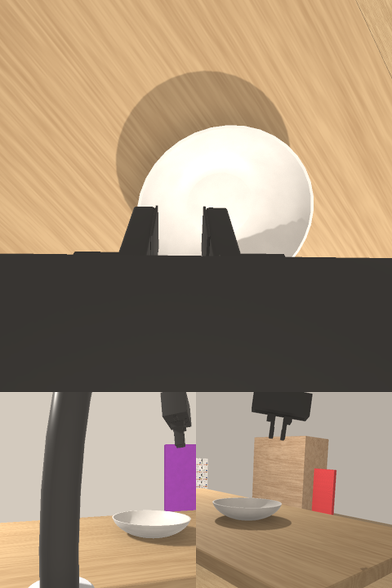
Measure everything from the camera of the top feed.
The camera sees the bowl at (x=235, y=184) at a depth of 37.4 centimetres.
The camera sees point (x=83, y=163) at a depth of 34.6 centimetres.
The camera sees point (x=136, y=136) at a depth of 34.6 centimetres.
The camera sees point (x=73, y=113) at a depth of 33.0 centimetres.
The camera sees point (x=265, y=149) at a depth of 34.5 centimetres.
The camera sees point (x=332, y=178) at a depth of 39.4 centimetres.
